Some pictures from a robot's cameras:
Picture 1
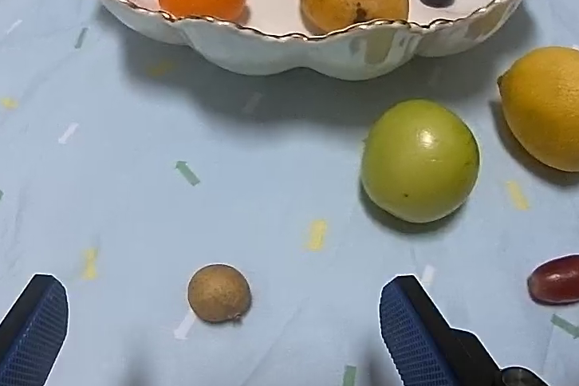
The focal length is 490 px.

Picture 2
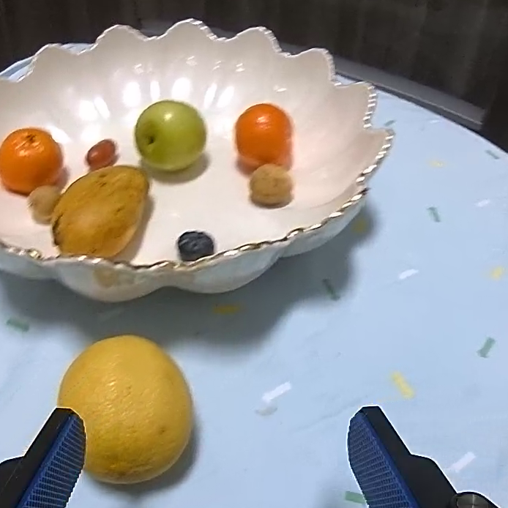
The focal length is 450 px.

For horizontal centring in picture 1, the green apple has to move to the left.
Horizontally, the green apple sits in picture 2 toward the left.
